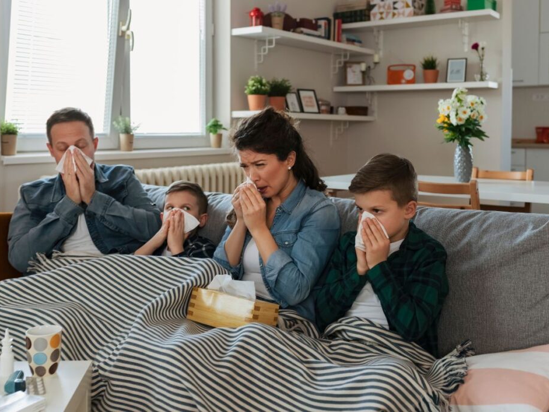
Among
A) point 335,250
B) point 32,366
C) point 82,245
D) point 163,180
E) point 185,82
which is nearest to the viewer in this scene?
point 32,366

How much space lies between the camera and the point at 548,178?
602 centimetres

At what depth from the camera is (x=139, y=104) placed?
159 inches

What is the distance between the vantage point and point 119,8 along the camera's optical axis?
3811mm

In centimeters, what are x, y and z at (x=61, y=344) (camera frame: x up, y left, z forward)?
(-34, 52, 157)

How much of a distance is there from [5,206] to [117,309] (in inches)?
64.0

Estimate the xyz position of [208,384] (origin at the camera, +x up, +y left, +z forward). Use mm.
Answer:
(-387, 142, 1388)

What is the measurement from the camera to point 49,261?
2098 mm

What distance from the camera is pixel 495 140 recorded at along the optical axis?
498 centimetres

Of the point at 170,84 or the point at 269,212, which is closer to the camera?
the point at 269,212

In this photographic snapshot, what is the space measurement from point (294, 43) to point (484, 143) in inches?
66.0

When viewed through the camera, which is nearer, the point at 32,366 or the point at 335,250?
the point at 32,366

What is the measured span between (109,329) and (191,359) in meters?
0.41

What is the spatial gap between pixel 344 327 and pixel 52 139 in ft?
4.20

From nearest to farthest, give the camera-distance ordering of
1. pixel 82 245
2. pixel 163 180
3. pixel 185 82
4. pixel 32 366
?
pixel 32 366, pixel 82 245, pixel 163 180, pixel 185 82

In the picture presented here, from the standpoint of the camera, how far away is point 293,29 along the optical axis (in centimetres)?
471

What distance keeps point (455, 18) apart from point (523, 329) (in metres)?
3.81

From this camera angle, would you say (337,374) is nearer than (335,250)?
Yes

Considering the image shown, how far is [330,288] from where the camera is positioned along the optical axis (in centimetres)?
175

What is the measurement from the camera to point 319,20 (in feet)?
16.4

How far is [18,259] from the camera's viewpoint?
85.8 inches

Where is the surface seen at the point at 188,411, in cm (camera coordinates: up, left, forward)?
(-43, 18, 135)

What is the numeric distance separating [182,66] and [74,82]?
0.91 meters
